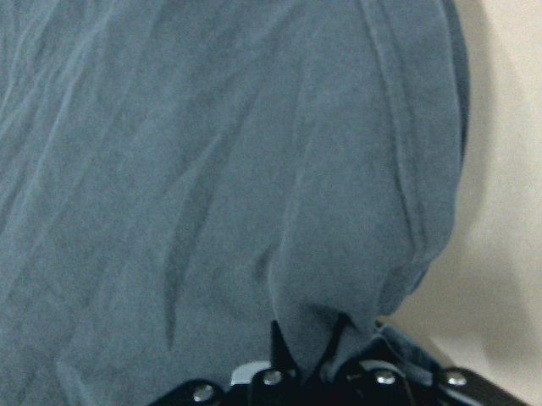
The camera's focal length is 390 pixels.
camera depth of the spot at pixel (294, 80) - 15.8 centimetres
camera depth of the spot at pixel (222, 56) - 16.6 centimetres
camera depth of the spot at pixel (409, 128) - 13.7 centimetres
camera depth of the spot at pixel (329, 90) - 15.0 centimetres
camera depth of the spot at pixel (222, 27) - 16.4 centimetres
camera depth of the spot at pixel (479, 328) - 13.1 centimetres
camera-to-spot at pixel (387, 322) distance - 14.5 centimetres
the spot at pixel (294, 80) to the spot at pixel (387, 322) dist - 10.0 centimetres
